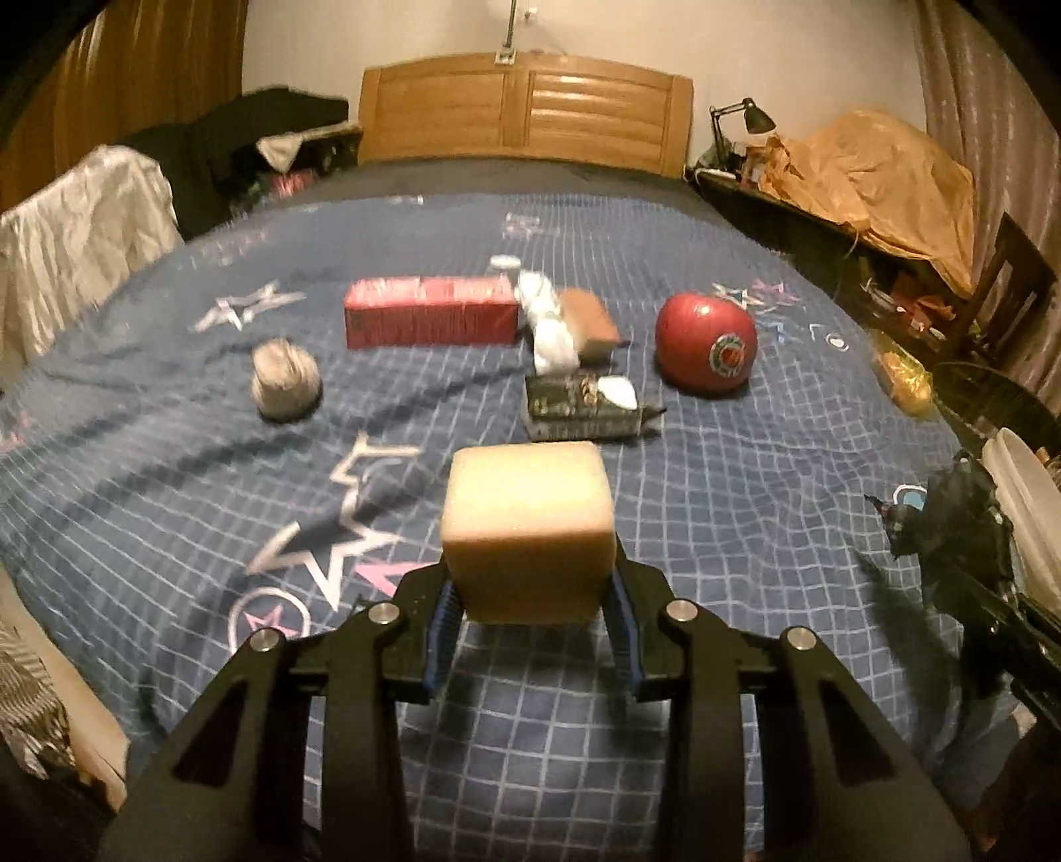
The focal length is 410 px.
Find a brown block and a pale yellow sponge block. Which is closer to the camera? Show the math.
Brown block: at (591, 325), depth ~ 28.0 cm
Pale yellow sponge block: at (528, 531), depth ~ 8.9 cm
Comparison: 8.9 < 28.0
Closer: pale yellow sponge block
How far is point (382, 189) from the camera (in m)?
0.96
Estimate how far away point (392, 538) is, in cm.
17.2
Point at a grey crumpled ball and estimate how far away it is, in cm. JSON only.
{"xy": [286, 378], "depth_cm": 21.1}
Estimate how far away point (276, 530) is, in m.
0.17
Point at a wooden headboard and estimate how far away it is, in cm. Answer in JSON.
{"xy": [524, 107], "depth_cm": 134.5}
